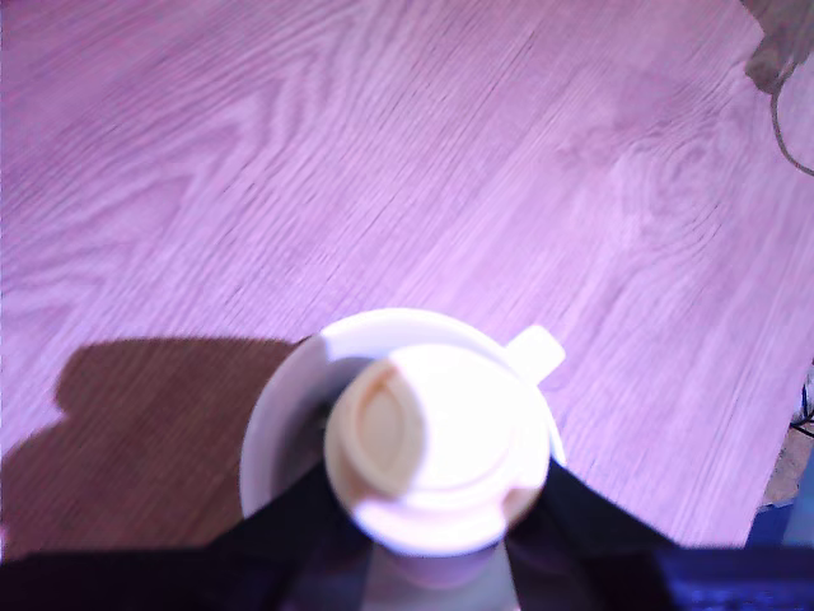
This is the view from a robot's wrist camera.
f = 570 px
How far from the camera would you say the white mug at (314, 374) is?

Around 0.154 m.

